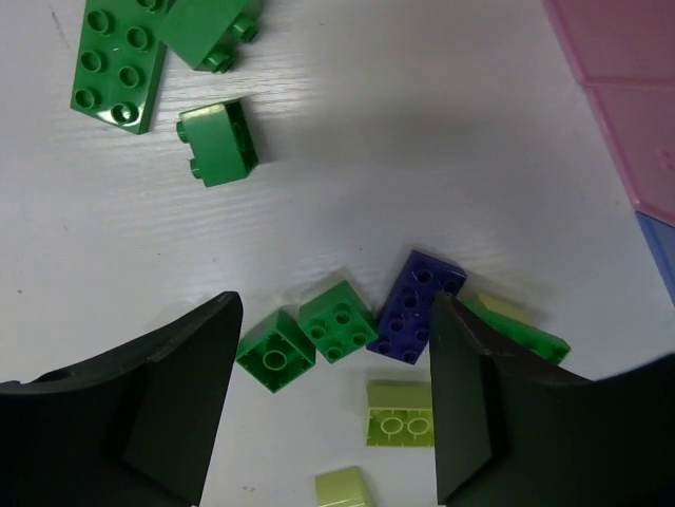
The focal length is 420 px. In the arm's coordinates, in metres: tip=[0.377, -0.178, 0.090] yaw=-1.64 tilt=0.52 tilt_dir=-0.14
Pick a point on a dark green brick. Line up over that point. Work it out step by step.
Dark green brick: pixel (522, 333)
Where the gripper would land: (321, 238)
Gap right in the image: about 0.102 m
Gap up in the image: about -0.041 m
Image right, in the arm's axes = (cos(yaw), sin(yaw)) = (cos(-1.64), sin(-1.64)) = (-0.069, -0.998)
Image up, in the arm's axes = (-sin(yaw), cos(yaw)) = (0.998, -0.069)
Move = gap right * image right + gap up * image up = 0.102 * (-0.069, -0.998) + (-0.041) * (0.998, -0.069) = (-0.048, -0.099) m
Goal = tip + move = (0.377, -0.178) + (-0.048, -0.099) = (0.329, -0.277) m
Length of the move = sqrt((-0.048)^2 + (-0.099)^2) = 0.110 m
Lined up before moving (within 0.02 m)? 0.110 >= 0.02, so no
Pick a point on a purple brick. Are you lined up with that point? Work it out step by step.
Purple brick: pixel (422, 306)
Where the gripper would land: (321, 238)
Gap right in the image: about 0.055 m
Gap up in the image: about -0.035 m
Image right, in the arm's axes = (cos(yaw), sin(yaw)) = (cos(-1.64), sin(-1.64)) = (-0.069, -0.998)
Image up, in the arm's axes = (-sin(yaw), cos(yaw)) = (0.998, -0.069)
Move = gap right * image right + gap up * image up = 0.055 * (-0.069, -0.998) + (-0.035) * (0.998, -0.069) = (-0.039, -0.052) m
Goal = tip + move = (0.377, -0.178) + (-0.039, -0.052) = (0.338, -0.230) m
Length of the move = sqrt((-0.039)^2 + (-0.052)^2) = 0.065 m
Lined up (within 0.02 m)? 0.065 >= 0.02, so no
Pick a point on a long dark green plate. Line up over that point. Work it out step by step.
Long dark green plate: pixel (118, 63)
Where the gripper would land: (321, 238)
Gap right in the image: about -0.086 m
Gap up in the image: about 0.083 m
Image right, in the arm's axes = (cos(yaw), sin(yaw)) = (cos(-1.64), sin(-1.64)) = (-0.069, -0.998)
Image up, in the arm's axes = (-sin(yaw), cos(yaw)) = (0.998, -0.069)
Move = gap right * image right + gap up * image up = -0.086 * (-0.069, -0.998) + 0.083 * (0.998, -0.069) = (0.089, 0.080) m
Goal = tip + move = (0.377, -0.178) + (0.089, 0.080) = (0.466, -0.098) m
Length of the move = sqrt(0.089^2 + 0.080^2) = 0.120 m
Lined up before moving (within 0.02 m)? 0.120 >= 0.02, so no
